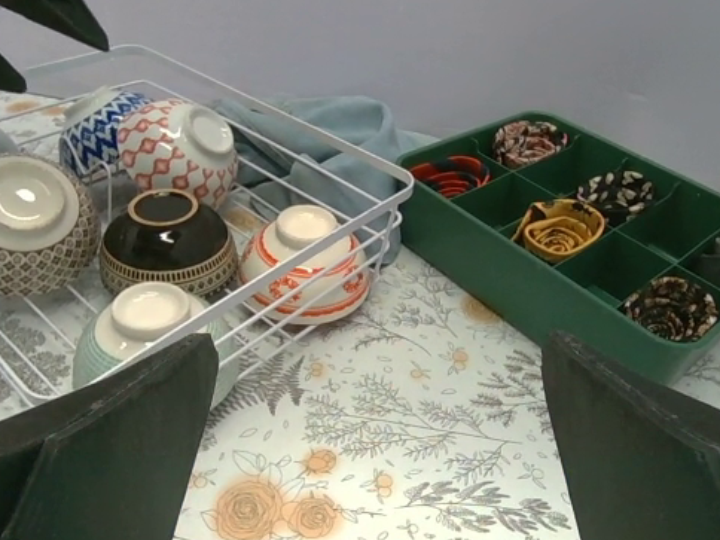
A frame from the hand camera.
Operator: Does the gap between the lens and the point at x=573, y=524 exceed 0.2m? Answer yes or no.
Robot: Yes
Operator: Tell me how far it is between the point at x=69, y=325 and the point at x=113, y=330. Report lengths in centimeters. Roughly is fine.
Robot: 13cm or so.
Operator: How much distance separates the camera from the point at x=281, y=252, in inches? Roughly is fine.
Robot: Roughly 18in.
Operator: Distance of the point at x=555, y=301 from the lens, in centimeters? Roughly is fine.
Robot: I'd estimate 44cm.
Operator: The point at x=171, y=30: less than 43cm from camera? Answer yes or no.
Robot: No
